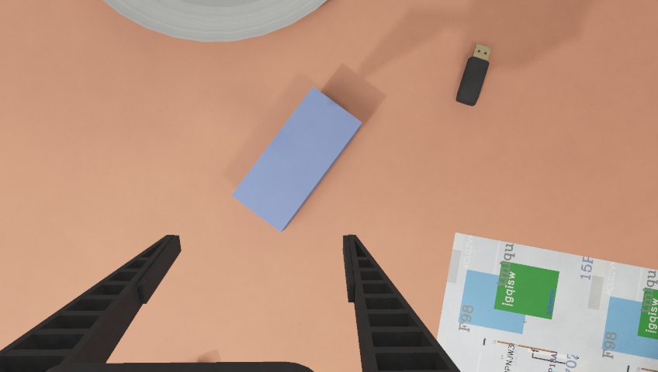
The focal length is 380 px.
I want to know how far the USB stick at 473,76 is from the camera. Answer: 29.7 cm
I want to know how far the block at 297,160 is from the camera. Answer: 27.2 cm
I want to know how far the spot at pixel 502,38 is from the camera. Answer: 30.8 cm
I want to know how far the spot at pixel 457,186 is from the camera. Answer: 30.4 cm
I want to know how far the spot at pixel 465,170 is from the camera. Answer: 30.4 cm
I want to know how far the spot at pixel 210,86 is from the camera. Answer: 30.7 cm
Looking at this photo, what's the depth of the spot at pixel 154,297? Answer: 30.1 cm
